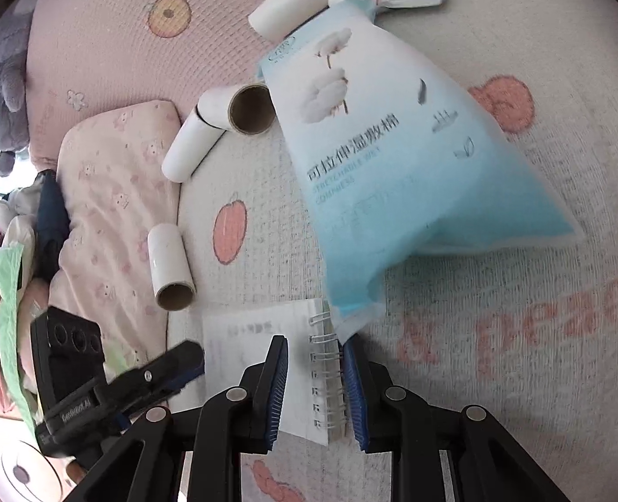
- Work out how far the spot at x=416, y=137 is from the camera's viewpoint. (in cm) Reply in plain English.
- Relative to the camera, the spot at x=416, y=137 sits at a depth of 7.5 cm.
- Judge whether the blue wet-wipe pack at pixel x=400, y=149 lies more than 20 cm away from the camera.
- Nope
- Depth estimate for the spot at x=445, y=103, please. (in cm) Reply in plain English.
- Seen from the camera, the spot at x=445, y=103 lies at a depth of 6.9 cm.
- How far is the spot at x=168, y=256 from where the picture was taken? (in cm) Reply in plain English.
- The spot at x=168, y=256 appears at a camera distance of 27.8 cm.
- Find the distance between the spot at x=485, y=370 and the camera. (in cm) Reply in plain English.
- In this image, the depth of the spot at x=485, y=370 is roughly 8.0 cm.
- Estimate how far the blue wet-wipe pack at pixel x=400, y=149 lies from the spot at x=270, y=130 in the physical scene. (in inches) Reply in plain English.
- A straight line from the spot at x=270, y=130 to the blue wet-wipe pack at pixel x=400, y=149 would be 6.5 in long.
